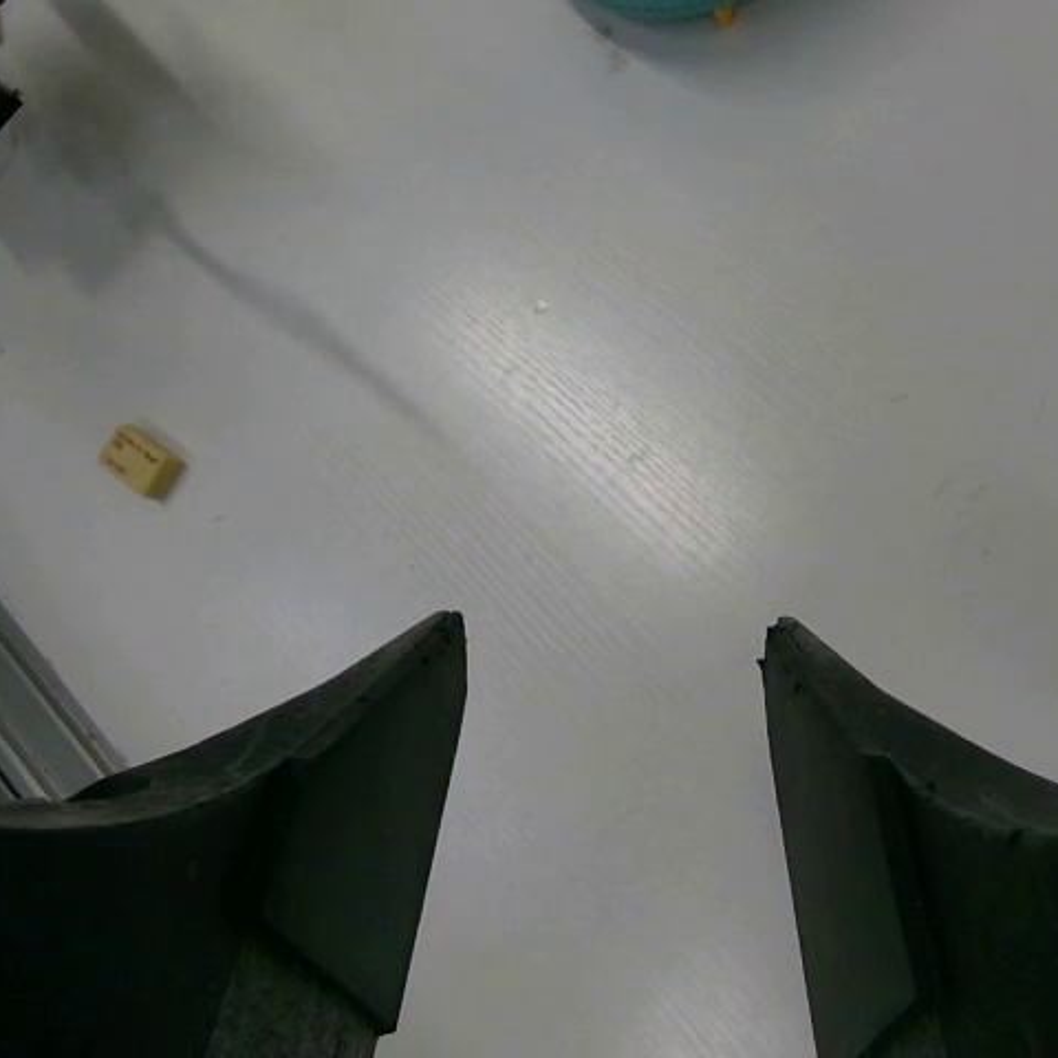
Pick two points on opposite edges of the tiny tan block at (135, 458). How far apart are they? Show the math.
True span: about 3.5 cm
Edges: (111, 441), (172, 484)
Span in pixels = sqrt((172 - 111)^2 + (484 - 441)^2) = 75 px
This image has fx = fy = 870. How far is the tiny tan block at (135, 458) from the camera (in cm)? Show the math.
Distance from the camera = focal length * true span / span in pixels = 870 * 3.5 / 75 = 40.6 cm
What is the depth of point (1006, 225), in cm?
33.4
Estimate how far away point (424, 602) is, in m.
0.364
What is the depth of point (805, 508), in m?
0.336
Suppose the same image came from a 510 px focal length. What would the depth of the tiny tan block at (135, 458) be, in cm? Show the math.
Distance from the camera = focal length * true span / span in pixels = 510 * 3.5 / 75 = 23.8 cm
